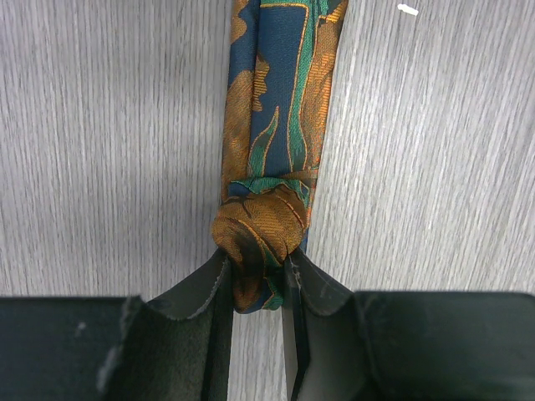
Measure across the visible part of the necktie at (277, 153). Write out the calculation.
True size ≈ 4.1 cm
Endpoints: (223, 144), (319, 160)
Apparent size = √((319 − 223)² + (160 − 144)²) = 97 px
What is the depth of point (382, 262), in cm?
16.0
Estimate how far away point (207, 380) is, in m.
0.07
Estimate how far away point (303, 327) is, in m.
0.08
